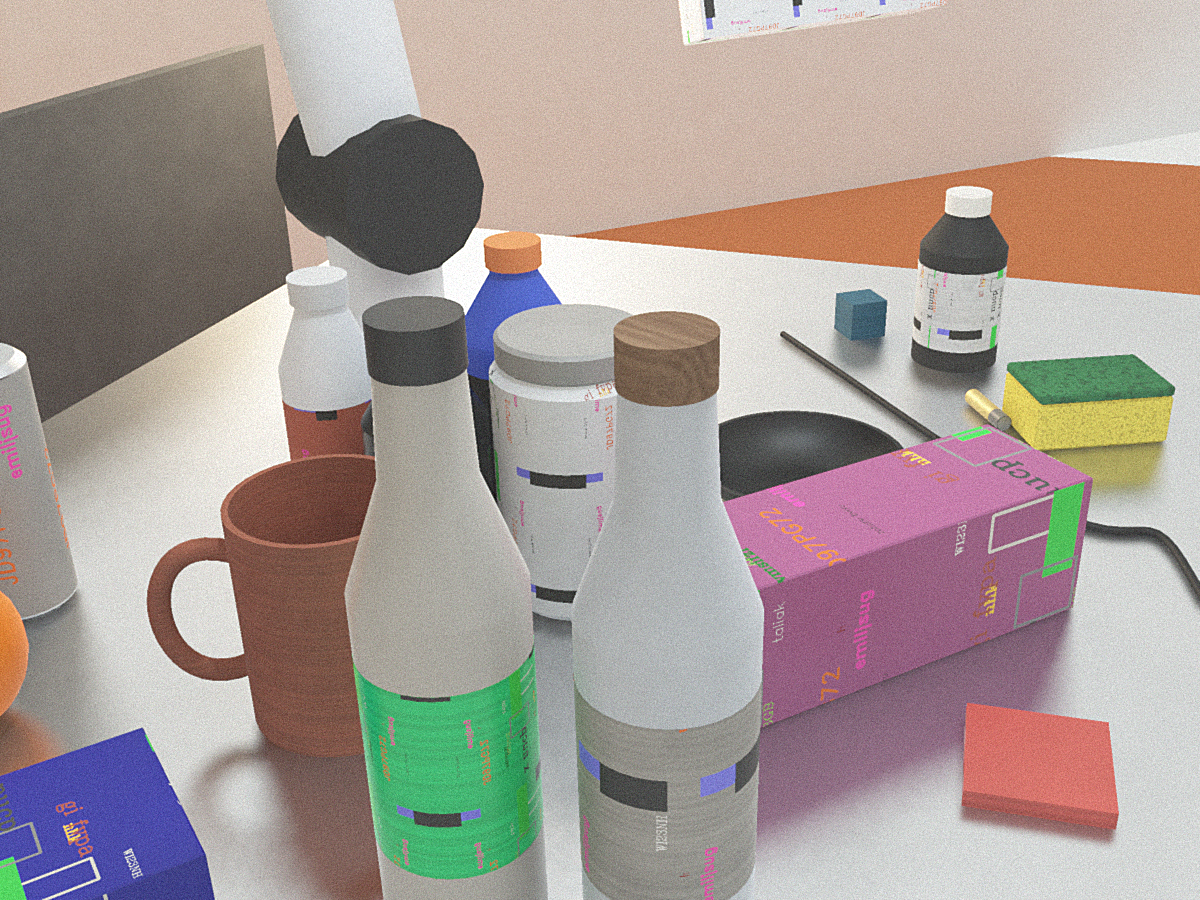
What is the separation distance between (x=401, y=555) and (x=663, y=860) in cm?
12.8

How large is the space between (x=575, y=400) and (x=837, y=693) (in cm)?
17.6

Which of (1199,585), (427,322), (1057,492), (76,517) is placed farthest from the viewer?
(76,517)

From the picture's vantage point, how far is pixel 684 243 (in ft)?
13.29

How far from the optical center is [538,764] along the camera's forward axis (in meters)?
0.46

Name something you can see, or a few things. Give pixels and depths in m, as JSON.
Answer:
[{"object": "mug", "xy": [284, 598], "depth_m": 0.535}, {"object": "sponge", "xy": [1087, 402], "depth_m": 0.801}]

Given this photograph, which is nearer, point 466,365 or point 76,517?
point 466,365

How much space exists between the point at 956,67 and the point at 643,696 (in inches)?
178.72

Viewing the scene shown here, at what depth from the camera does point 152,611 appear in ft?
1.84

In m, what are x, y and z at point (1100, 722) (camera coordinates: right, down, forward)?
(0.212, 0.116, 0.564)

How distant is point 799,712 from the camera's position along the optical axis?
1.924 ft

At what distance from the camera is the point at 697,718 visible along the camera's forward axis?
15.63 inches

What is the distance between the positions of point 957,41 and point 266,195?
3.72m

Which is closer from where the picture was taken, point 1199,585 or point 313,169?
point 1199,585

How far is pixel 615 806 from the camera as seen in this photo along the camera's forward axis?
41.8 cm

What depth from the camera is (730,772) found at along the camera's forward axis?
1.353 feet

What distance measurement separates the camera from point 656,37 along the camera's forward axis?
4.02m

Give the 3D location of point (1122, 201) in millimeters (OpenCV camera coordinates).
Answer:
(1705, -811, 4340)
